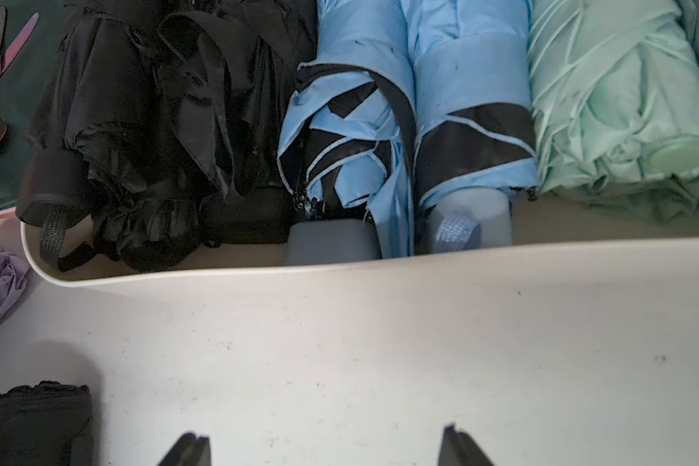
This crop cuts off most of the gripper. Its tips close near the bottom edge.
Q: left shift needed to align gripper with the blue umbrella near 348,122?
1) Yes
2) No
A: 2) No
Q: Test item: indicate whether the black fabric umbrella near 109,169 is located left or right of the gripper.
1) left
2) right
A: 1) left
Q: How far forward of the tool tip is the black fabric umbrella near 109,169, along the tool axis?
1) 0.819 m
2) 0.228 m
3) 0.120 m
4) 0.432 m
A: 3) 0.120 m
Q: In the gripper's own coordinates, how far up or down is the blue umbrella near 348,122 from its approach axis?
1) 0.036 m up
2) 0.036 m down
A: 1) 0.036 m up
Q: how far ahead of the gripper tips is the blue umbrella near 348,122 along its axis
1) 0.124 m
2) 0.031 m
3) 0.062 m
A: 1) 0.124 m
